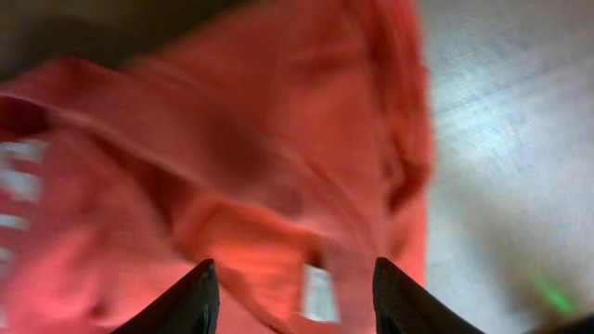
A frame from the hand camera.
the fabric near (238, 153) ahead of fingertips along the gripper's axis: 1.4in
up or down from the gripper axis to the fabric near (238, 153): up
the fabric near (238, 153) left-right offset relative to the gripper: left by 0.9in
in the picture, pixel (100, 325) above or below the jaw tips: below
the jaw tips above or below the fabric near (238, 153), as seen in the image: below
